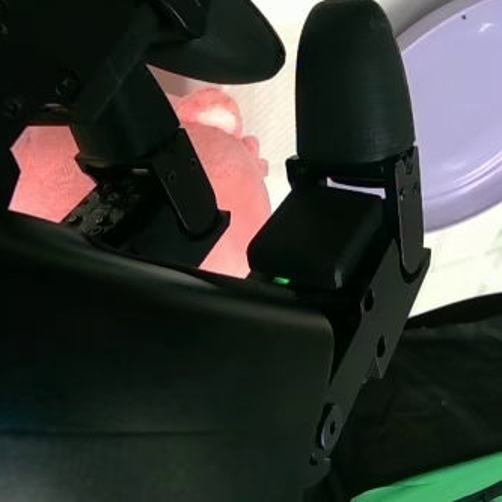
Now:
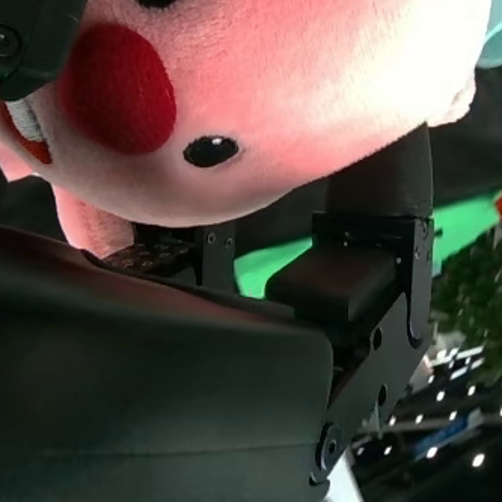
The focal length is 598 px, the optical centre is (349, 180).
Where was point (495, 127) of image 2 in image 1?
out of view
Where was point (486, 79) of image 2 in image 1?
out of view
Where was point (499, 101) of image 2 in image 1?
out of view
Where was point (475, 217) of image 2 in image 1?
out of view
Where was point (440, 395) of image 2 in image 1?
out of view
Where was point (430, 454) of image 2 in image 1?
out of view
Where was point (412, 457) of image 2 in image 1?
out of view
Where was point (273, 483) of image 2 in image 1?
on the gripper
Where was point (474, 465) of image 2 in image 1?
out of view
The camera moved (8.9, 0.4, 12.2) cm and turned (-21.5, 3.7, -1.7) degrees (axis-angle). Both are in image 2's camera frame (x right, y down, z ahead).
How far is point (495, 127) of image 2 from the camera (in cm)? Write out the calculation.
Match in image 1: out of view, so can't triangulate
Depth by eye ~ 96.1 cm
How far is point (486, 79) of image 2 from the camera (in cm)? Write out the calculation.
Match in image 1: out of view, so can't triangulate
Depth by eye ~ 96.7 cm
